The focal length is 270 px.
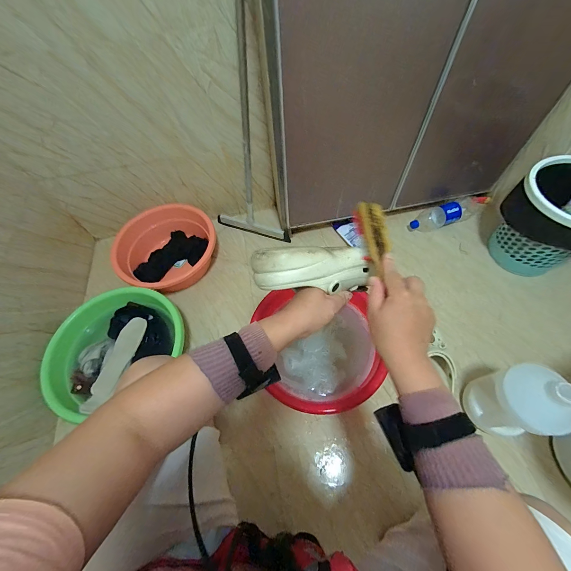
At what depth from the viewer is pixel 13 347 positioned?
673 mm

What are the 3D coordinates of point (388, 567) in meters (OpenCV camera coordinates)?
(0.128, 0.349, 0.336)

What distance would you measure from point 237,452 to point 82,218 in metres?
0.966

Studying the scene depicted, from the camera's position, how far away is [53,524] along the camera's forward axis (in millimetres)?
184

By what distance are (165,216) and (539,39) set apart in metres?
1.180

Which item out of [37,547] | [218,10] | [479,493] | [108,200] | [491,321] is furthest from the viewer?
[108,200]

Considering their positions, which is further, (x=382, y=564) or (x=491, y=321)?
(x=491, y=321)

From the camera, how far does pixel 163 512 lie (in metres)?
0.320

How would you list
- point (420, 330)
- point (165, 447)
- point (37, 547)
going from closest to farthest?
point (37, 547) < point (165, 447) < point (420, 330)

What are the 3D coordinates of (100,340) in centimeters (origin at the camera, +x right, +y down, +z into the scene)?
(-53.8, 15.9, 79.0)

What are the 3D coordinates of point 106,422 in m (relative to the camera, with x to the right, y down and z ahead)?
(-0.172, 0.131, 0.261)

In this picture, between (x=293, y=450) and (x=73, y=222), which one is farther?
(x=73, y=222)

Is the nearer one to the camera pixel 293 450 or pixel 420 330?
pixel 420 330

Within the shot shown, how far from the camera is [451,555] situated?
241 mm

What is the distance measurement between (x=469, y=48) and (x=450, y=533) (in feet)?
3.584

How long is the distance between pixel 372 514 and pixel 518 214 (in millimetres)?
886

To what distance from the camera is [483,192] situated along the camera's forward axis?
969mm

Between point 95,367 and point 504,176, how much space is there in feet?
4.650

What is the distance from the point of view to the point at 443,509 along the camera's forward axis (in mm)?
252

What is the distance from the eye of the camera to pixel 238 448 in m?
0.706

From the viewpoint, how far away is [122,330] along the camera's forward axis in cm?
78.9

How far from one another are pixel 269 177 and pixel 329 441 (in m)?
0.875

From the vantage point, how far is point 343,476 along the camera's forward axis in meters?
0.662
